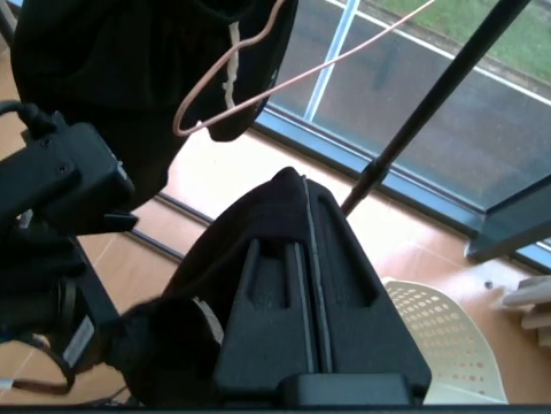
Please tell me the depth of the spot at (311, 22) as seen from the camera. Measure in metres. Roughly is fine. -> ~1.1 m.
How far back from the lens is the spot at (377, 237), in metres? Roughly is fine. -> ~1.4 m.
Could you estimate how far the spot at (268, 169) is from the camera, in metres? Roughly is fine. -> ~1.4 m.
How far back from the lens is the spot at (532, 290), in metres? Roughly is fine. -> ~1.3 m.
The spot at (527, 283) from the spot at (359, 131), distance, in metres? Roughly is fine. -> ~0.8 m.
How far is the spot at (311, 22) to the spot at (377, 237), in metres? Roughly is fine. -> ~0.8 m.
how about the spot at (429, 271), is it farther than 0.9 m from the camera -> Yes.
